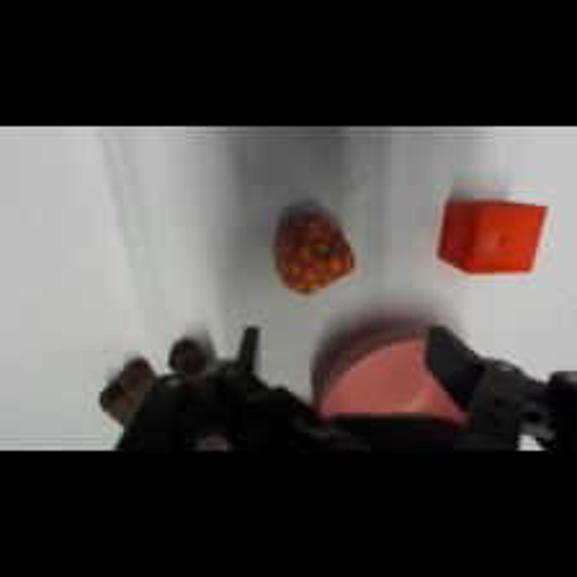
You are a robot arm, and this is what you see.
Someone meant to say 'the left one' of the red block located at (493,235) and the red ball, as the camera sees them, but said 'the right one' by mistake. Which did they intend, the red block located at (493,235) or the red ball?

The red ball.

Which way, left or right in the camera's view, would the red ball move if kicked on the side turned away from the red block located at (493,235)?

Right.

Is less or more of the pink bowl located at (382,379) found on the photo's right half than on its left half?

More.

